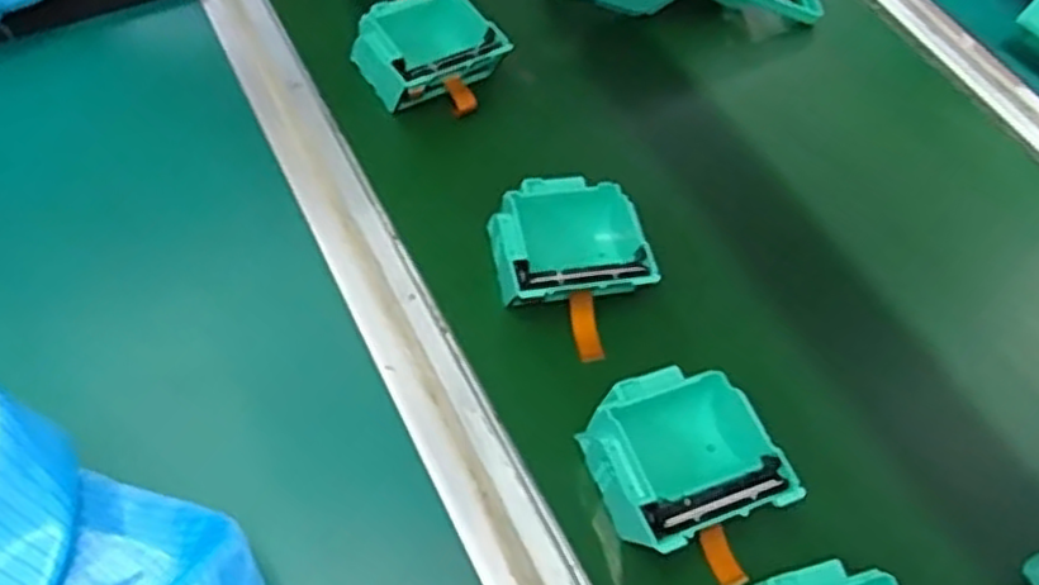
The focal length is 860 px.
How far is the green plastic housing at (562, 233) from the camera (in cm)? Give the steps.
Edge pixels: (490, 247), (651, 247)
True span ≈ 8.4 cm
Span in the image = 651 − 490 = 161 px
Depth = focal length × true span ÷ span in the image = 860 × 8.4 ÷ 161 = 44.9 cm
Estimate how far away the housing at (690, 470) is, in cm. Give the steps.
Edge pixels: (596, 488), (760, 421)
True span ≈ 8.2 cm
Span in the image = √((760 − 596)² + (488 − 421)²) = 177 px
Depth = focal length × true span ÷ span in the image = 860 × 8.2 ÷ 177 = 39.8 cm
